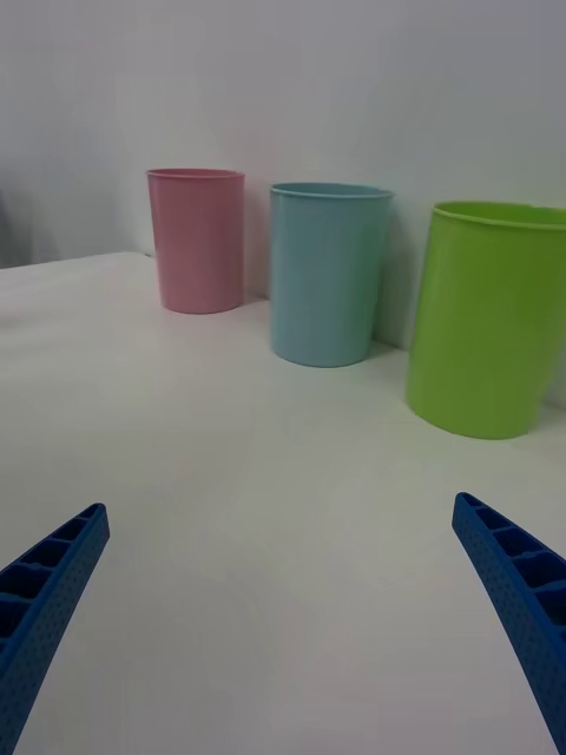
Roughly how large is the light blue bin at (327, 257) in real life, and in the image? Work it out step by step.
Physical size ≈ 26.5 cm
Opposite edges: (328, 366), (332, 184)
Size in pixels = √((332 - 328)² + (366 - 184)²) = 182 px
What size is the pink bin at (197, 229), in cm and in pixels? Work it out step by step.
Physical size ≈ 26.3 cm
Opposite edges: (195, 169), (195, 313)
Size in pixels = 313 - 169 = 144 px
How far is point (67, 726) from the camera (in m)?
0.24
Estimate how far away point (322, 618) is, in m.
0.30
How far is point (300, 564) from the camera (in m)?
0.34
